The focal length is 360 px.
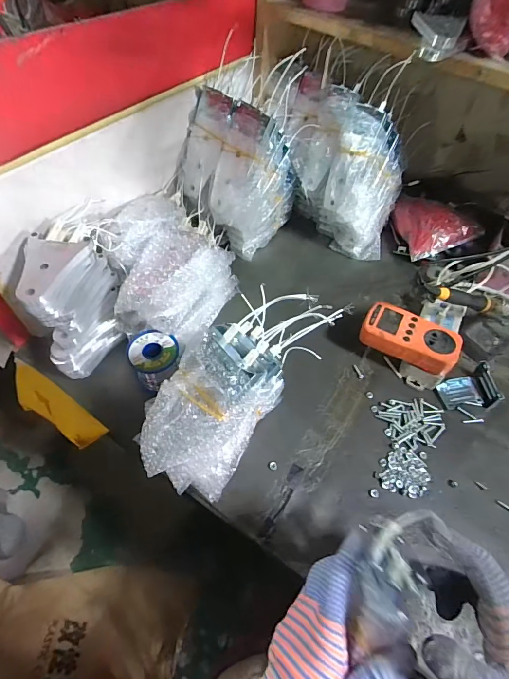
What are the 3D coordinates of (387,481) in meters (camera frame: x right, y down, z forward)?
(0.162, 0.173, 0.441)

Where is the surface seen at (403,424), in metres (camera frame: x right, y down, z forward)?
(0.200, 0.114, 0.485)

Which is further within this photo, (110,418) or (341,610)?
(110,418)

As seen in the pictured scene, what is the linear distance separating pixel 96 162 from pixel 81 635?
978 mm

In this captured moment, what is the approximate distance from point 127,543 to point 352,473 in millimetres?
878

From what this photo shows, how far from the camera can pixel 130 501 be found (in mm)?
1076

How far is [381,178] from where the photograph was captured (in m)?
0.605

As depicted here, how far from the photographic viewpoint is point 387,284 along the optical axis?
0.660m

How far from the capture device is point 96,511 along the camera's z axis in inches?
42.86

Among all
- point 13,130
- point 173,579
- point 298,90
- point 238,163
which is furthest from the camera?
point 173,579

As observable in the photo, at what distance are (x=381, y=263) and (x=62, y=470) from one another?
1.107 m

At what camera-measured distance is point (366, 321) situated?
0.514 metres

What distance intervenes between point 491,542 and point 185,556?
0.871 m

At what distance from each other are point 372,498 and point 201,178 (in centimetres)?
52.5

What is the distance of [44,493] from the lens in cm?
111.1

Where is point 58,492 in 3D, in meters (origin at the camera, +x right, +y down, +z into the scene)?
(-0.603, 0.470, 1.113)

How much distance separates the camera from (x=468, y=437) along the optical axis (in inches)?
19.03

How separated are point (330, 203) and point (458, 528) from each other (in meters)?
0.497

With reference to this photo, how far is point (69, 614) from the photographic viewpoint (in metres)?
0.849

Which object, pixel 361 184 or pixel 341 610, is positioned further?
pixel 361 184

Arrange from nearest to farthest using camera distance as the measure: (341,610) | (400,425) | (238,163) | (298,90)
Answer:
(341,610), (400,425), (238,163), (298,90)

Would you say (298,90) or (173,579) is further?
(173,579)

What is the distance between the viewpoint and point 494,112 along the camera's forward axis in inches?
27.37
